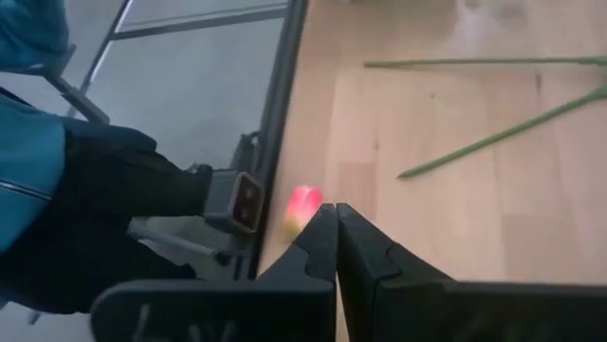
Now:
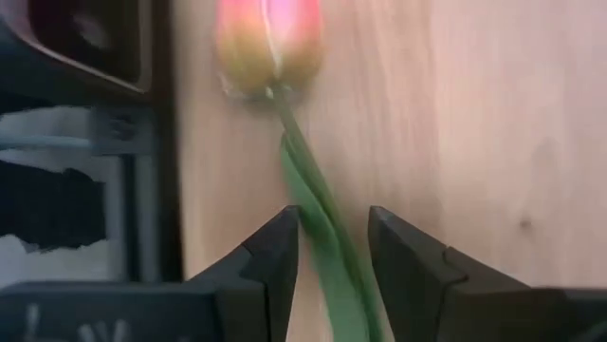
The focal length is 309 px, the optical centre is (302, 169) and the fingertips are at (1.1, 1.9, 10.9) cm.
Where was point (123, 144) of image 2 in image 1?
[240, 251]
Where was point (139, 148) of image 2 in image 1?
[245, 254]
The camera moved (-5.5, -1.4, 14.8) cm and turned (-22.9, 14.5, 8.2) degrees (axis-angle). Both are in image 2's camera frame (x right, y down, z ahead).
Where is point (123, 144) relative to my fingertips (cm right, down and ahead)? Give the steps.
In image 1: (240, 251)
Lens distortion: small
Without the rotation = (240, 251) rotated by (22.9, -14.5, -8.2) degrees = (159, 141)
Shift in x = 159 - 123 = 36 px
Pixels from centre = 159 - 302 = -143 px
Depth = (focal length * move right - pixels from centre * move ahead) / shift = (309 * (-5.5) - (-143) * 14.8) / 36 = (-1699.5 - (-2116.4)) / 36 = 416.9 / 36 = 11.6 cm
Right of the camera = (x - centre x) * depth / focal length = (123 - 302) * 11.6 / 309 = -6.7 cm
Down from the camera = (y - centre y) * depth / focal length = (144 - 169) * 11.6 / 309 = -0.9 cm
From the fingertips = (right, down, depth) - fingertips = (-6.7, -0.9, 11.6) - (1.1, 1.9, 10.9) = (-7.8, -2.8, 0.7) cm
Between the fingers? no
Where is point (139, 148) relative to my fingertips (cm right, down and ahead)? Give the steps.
In image 1: (245, 254)
Lens distortion: small
Without the rotation = (245, 254) rotated by (22.9, -14.5, -8.2) degrees = (166, 143)
Shift in x = 166 - 139 = 27 px
Pixels from centre = 166 - 302 = -136 px
Depth = (focal length * move right - pixels from centre * move ahead) / shift = (309 * (-5.5) - (-136) * 14.8) / 27 = (-1699.5 - (-2012.8)) / 27 = 313.3 / 27 = 11.6 cm
Right of the camera = (x - centre x) * depth / focal length = (139 - 302) * 11.6 / 309 = -6.1 cm
Down from the camera = (y - centre y) * depth / focal length = (148 - 169) * 11.6 / 309 = -0.8 cm
From the fingertips = (right, down, depth) - fingertips = (-6.1, -0.8, 11.6) - (1.1, 1.9, 10.9) = (-7.2, -2.7, 0.7) cm
Between the fingers? no
